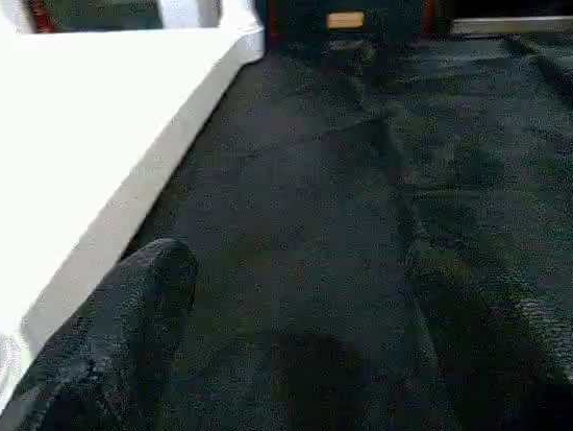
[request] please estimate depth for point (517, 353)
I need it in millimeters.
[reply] It's roughly 70 millimeters from the lens.
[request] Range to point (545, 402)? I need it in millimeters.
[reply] Close to 63 millimeters.
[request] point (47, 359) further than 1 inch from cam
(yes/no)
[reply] yes
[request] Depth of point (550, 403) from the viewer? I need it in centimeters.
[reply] The depth is 6.3 centimeters.
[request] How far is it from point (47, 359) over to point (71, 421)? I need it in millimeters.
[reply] approx 10 millimeters
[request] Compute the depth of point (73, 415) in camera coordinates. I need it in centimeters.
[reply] 5.5 centimeters, roughly.
